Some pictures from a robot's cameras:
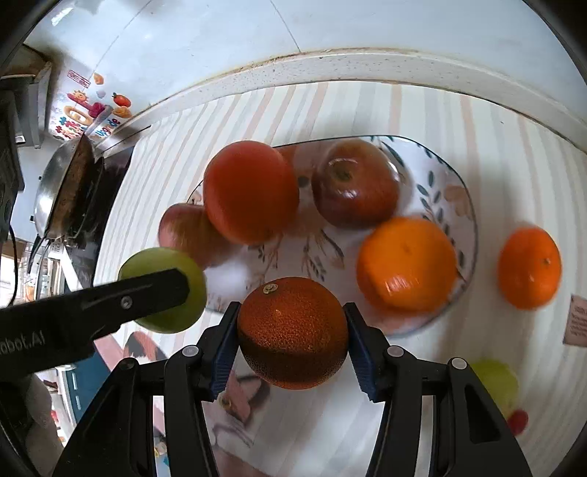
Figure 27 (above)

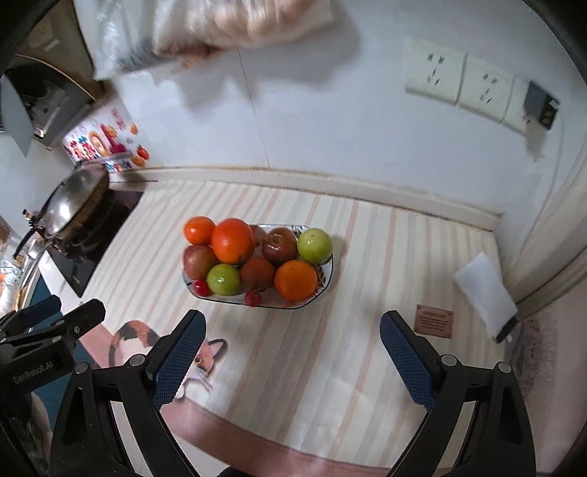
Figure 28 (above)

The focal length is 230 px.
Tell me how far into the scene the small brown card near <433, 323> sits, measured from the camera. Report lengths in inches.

12.0 inches

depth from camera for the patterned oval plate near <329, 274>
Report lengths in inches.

13.9 inches

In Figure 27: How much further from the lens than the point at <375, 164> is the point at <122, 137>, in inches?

15.0 inches

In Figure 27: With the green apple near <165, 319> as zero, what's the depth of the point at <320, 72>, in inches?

4.6 inches

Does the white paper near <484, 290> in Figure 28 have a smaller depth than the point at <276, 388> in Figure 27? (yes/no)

No

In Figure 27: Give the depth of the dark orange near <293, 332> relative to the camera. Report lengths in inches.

3.2 inches

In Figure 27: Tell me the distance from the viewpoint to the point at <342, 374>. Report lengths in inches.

6.3 inches

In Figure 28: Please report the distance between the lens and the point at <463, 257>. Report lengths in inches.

13.9 inches

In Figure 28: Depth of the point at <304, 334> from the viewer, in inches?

13.1 inches

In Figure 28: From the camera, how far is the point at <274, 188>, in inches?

20.4 inches

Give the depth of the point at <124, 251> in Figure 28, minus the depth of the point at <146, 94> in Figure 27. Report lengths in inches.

6.7 inches

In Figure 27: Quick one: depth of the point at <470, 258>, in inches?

4.7 inches

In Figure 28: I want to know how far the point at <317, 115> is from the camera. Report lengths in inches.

13.5 inches

